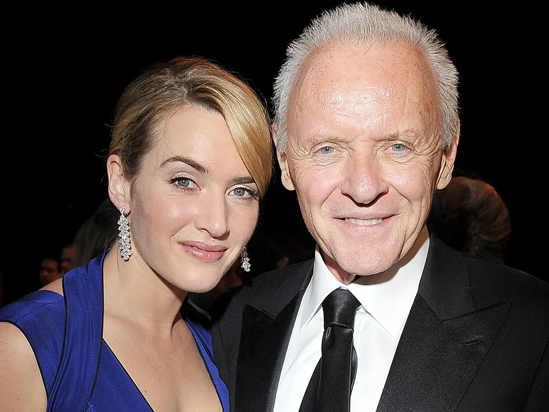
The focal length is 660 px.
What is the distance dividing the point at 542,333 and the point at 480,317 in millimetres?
141

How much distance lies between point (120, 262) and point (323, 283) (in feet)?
2.27

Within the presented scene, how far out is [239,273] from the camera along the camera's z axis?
4.72 m

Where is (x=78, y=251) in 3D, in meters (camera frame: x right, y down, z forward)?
(-1.05, 0.24, 3.57)

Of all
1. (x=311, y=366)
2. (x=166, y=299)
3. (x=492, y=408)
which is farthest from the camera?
(x=166, y=299)

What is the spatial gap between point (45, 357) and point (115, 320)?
0.29 m

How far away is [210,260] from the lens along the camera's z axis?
6.46ft

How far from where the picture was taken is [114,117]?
2.16 meters

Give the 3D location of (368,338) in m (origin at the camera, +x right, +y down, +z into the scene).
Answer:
(0.24, 0.33, 1.68)

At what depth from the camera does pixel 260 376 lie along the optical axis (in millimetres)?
1790

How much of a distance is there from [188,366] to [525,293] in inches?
42.0

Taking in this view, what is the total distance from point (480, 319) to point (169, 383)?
37.6 inches

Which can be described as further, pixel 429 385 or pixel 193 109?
pixel 193 109

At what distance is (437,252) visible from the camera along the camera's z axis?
5.78 ft

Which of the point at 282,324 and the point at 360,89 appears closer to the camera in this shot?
the point at 360,89

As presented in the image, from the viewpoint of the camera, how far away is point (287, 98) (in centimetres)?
175

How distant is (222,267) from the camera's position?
2.00 meters

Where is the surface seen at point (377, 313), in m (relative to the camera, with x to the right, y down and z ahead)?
(0.26, 0.27, 1.68)

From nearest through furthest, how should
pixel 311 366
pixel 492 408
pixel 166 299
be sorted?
pixel 492 408 < pixel 311 366 < pixel 166 299

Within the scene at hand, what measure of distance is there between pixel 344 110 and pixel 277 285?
0.70m

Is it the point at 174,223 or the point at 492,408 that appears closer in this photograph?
the point at 492,408

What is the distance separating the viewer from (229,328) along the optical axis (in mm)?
2096

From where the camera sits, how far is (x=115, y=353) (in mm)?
1954
